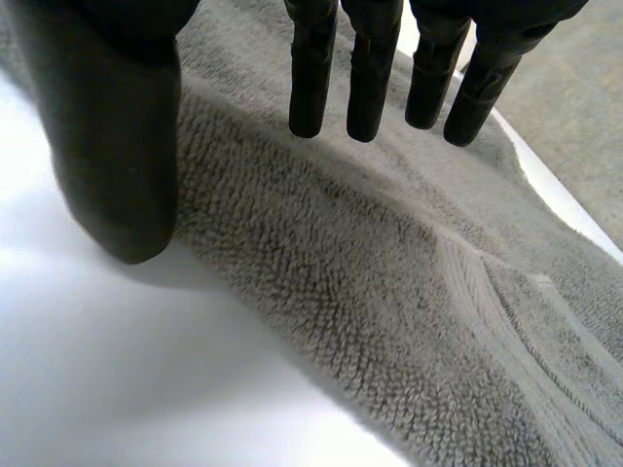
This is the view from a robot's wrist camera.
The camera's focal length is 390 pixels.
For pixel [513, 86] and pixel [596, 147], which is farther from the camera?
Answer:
pixel [513, 86]
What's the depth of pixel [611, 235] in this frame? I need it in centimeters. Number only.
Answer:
54.2
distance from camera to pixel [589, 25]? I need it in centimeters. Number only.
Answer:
62.9
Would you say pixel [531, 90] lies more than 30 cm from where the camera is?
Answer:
Yes.
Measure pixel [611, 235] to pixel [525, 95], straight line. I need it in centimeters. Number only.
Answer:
30.1
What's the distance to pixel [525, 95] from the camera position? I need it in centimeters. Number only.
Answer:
69.7
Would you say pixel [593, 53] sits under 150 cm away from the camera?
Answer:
Yes.
